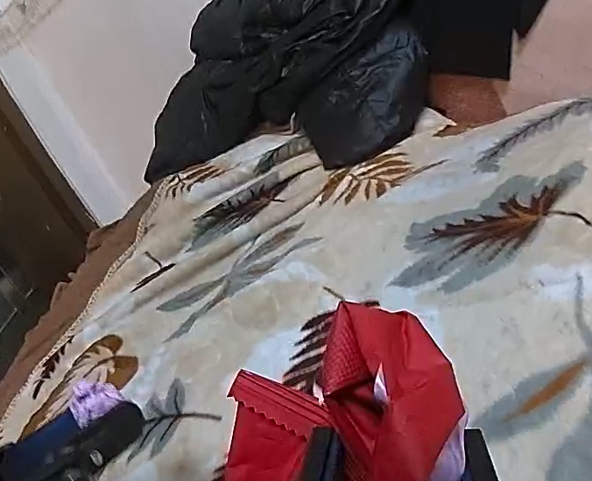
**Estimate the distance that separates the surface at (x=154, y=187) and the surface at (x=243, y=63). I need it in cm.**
24.4 centimetres

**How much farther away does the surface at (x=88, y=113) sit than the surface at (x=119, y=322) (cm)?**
63.1 centimetres

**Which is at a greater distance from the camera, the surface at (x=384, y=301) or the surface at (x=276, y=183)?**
The surface at (x=276, y=183)

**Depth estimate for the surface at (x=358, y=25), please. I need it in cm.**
58.8 centimetres

